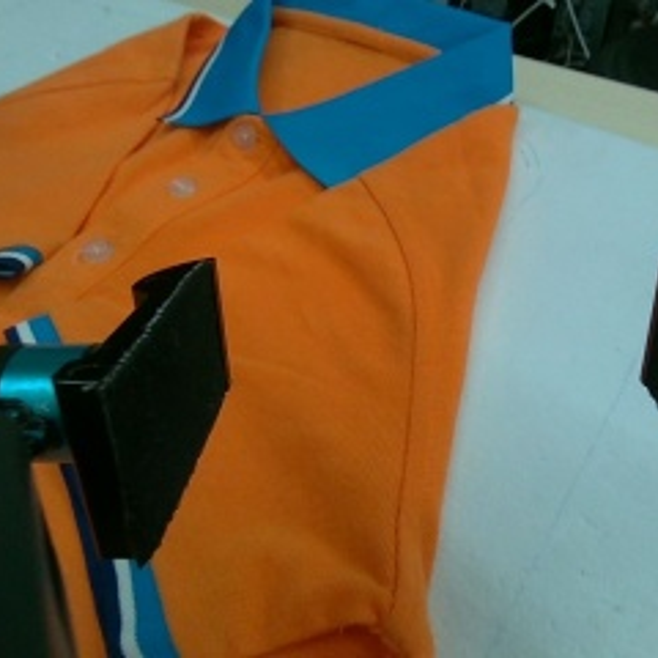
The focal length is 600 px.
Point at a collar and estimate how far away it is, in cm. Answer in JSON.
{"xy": [352, 130], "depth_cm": 27.9}
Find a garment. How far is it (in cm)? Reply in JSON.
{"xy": [56, 171], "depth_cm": 29.5}
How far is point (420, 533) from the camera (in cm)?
16.9
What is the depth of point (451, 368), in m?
0.204
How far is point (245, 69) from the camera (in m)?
0.307
